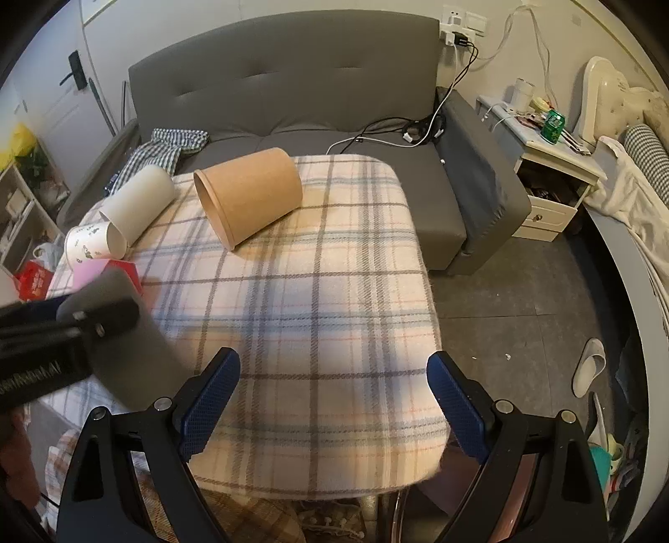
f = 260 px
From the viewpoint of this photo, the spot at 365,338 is 203 mm away.
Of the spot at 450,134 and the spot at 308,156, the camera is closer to the spot at 308,156.
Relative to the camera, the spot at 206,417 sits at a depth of 73 mm.
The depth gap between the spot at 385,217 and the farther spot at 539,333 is 414 mm.
